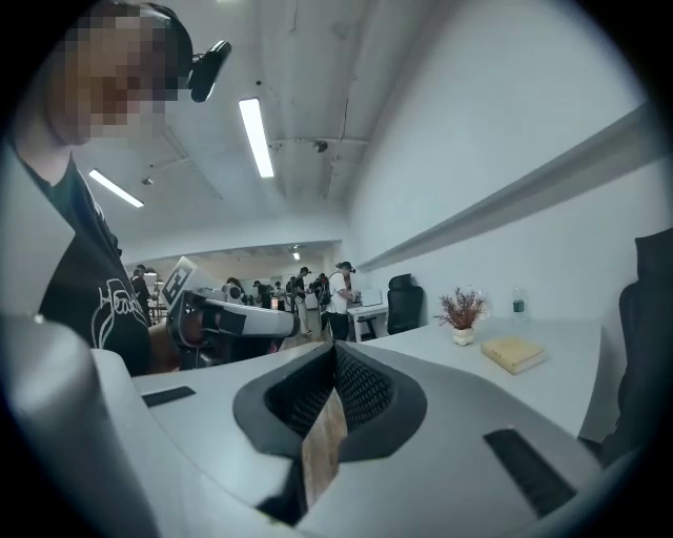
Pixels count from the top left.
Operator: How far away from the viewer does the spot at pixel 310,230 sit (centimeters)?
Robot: about 318.5 cm
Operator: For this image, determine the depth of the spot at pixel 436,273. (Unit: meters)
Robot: about 1.276 m
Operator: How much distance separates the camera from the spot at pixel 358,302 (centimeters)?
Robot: about 262.9 cm
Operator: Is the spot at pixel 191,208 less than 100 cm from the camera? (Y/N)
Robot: N
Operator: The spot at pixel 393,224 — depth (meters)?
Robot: about 1.643 m
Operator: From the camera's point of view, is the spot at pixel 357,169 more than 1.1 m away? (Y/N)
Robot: Y
